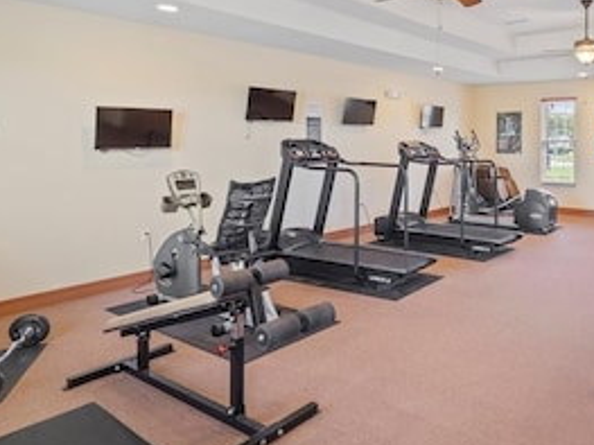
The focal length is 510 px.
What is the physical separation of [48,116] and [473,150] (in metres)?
5.52

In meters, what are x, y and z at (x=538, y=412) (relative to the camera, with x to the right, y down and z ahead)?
(1.29, 0.99, 2.59)

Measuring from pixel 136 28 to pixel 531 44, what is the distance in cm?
581

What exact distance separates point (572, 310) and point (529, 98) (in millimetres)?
6365

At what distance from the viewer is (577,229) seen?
7322 mm

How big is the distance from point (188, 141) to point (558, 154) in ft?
21.8

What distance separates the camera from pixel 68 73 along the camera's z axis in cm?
533

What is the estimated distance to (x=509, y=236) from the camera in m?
6.27

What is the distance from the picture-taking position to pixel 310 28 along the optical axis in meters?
5.61

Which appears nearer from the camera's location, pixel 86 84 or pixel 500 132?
pixel 86 84

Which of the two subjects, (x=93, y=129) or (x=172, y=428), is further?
(x=93, y=129)

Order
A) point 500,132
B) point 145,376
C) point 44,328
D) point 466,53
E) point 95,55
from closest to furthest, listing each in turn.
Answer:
1. point 145,376
2. point 44,328
3. point 95,55
4. point 466,53
5. point 500,132

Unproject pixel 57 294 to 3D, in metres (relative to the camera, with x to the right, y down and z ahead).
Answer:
(-1.95, 0.56, 5.51)

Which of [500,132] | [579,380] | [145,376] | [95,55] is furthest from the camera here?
[500,132]

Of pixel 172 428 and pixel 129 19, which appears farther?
pixel 129 19

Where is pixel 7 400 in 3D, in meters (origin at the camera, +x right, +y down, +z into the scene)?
(-1.44, 0.91, 3.55)

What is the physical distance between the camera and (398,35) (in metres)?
6.63

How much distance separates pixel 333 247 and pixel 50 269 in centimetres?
261

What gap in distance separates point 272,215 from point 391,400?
3.26 metres

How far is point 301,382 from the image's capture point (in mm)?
3269

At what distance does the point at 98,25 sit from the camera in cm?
540

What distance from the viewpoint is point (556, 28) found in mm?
6857

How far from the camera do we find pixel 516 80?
857 cm
